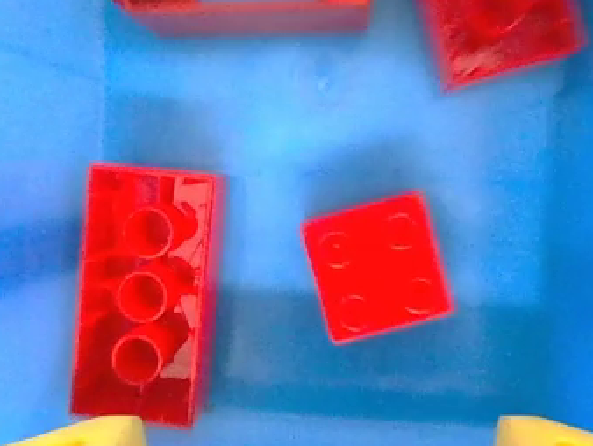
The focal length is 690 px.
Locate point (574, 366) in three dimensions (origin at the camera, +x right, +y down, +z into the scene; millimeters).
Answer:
(68, 35, 167)

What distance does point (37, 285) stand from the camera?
0.163 metres

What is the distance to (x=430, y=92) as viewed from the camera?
7.15 inches

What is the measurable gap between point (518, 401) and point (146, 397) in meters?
0.098

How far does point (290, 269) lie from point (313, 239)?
23mm

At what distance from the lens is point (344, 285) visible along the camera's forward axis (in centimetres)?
16.9

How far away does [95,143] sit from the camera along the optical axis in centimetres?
18.6

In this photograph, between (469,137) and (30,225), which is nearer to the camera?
(30,225)

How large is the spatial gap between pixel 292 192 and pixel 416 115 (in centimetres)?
3.9

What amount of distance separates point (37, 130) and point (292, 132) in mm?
64

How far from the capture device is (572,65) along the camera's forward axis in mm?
172

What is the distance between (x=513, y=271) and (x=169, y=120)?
0.101 metres

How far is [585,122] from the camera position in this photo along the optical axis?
0.164m

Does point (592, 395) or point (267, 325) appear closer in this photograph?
point (592, 395)

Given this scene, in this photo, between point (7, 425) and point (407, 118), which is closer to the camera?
point (7, 425)

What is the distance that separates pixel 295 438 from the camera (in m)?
0.190

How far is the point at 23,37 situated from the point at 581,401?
0.500 ft

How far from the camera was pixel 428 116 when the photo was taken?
18.2 centimetres

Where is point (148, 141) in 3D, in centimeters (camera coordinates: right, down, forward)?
(-4.0, -2.2, 18.8)

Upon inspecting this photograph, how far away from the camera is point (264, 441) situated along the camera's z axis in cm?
18.9

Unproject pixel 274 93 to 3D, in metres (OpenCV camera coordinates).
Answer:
(-0.006, -0.035, 0.185)
